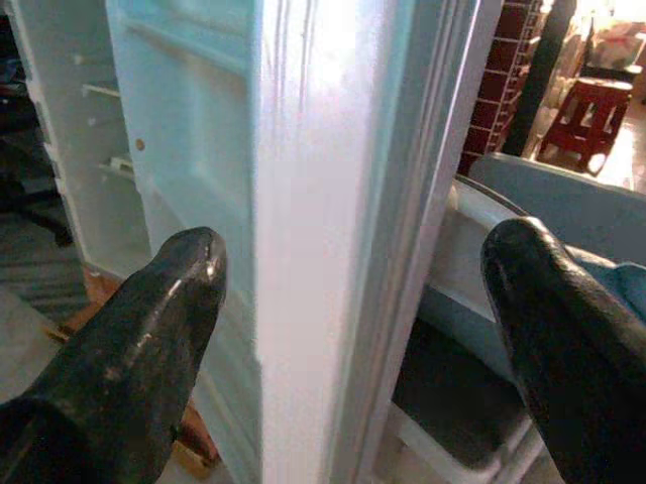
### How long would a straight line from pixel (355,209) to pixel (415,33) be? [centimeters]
Around 9 cm.

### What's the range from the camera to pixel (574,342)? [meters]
Somewhere near 0.07 m.

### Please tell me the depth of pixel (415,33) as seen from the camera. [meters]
That's 0.19 m.

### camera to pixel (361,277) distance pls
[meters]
It's roughly 0.26 m from the lens.

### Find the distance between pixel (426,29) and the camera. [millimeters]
Roughly 190 mm from the viewpoint.

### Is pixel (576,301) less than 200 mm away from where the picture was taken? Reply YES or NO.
YES

